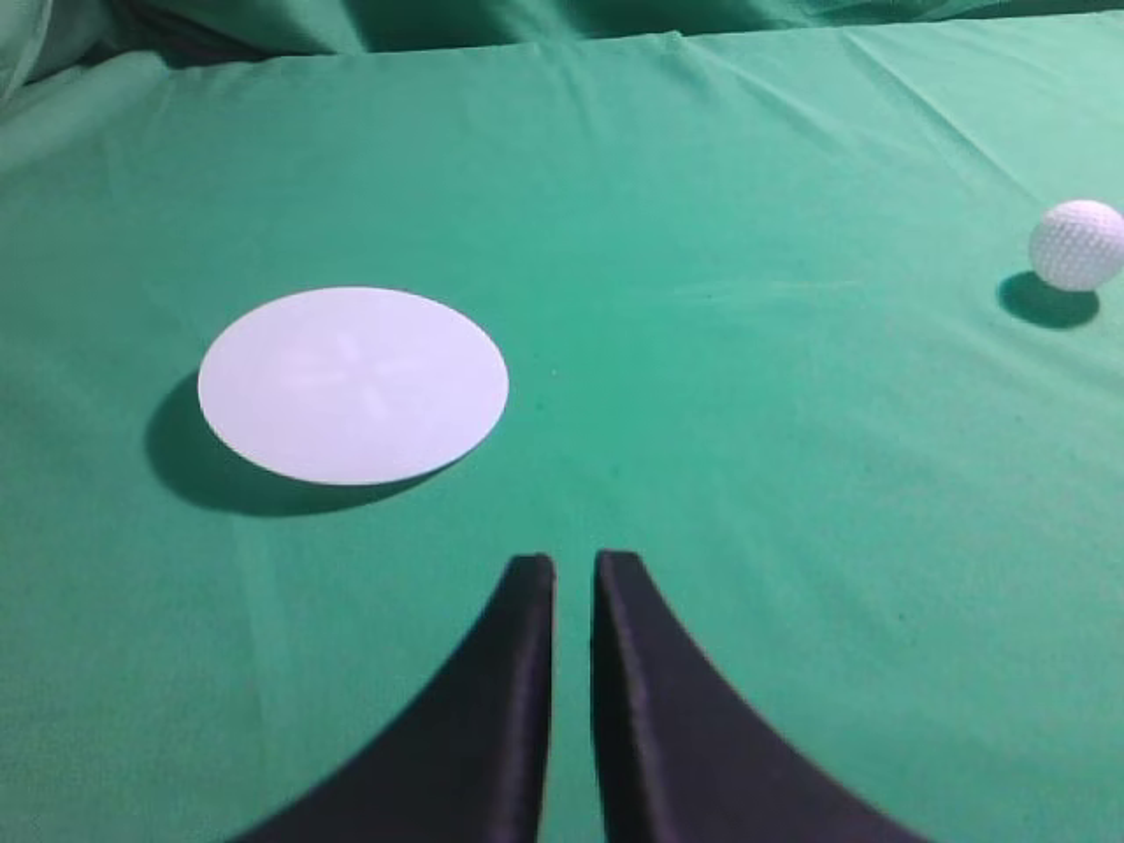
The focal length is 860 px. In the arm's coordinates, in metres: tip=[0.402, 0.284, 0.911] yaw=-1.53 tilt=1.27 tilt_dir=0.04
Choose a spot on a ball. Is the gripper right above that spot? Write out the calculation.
Ball: pixel (1079, 236)
Spot straight below the gripper: below the image
Error right in the image ≈ 0.220 m
Error up in the image ≈ 0.268 m
Image right, in the arm's axes = (cos(yaw), sin(yaw)) = (cos(-1.53), sin(-1.53)) = (0.041, -0.999)
Image up, in the arm's axes = (-sin(yaw), cos(yaw)) = (0.999, 0.041)
Move = error right × image right + error up × image up = 0.220 × (0.041, -0.999) + 0.268 × (0.999, 0.041) = (0.277, -0.209) m
New position = tip + move = (0.402, 0.284) + (0.277, -0.209) = (0.679, 0.075) m
Length of the move = √(0.277² + (-0.209)²) = 0.347 m
Lined up (within 0.02 m)? 0.347 ≥ 0.02, so no
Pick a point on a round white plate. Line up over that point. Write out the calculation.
Round white plate: pixel (338, 385)
Spot straight below the gripper: below the image
Error right in the image ≈ -0.092 m
Error up in the image ≈ 0.192 m
Image right, in the arm's axes = (cos(yaw), sin(yaw)) = (cos(-1.53), sin(-1.53)) = (0.041, -0.999)
Image up, in the arm's axes = (-sin(yaw), cos(yaw)) = (0.999, 0.041)
Move = error right × image right + error up × image up = -0.092 × (0.041, -0.999) + 0.192 × (0.999, 0.041) = (0.188, 0.100) m
New position = tip + move = (0.402, 0.284) + (0.188, 0.100) = (0.590, 0.384) m
Length of the move = √(0.188² + 0.100²) = 0.213 m
Lined up to begin with (within 0.02 m)? 0.213 ≥ 0.02, so no
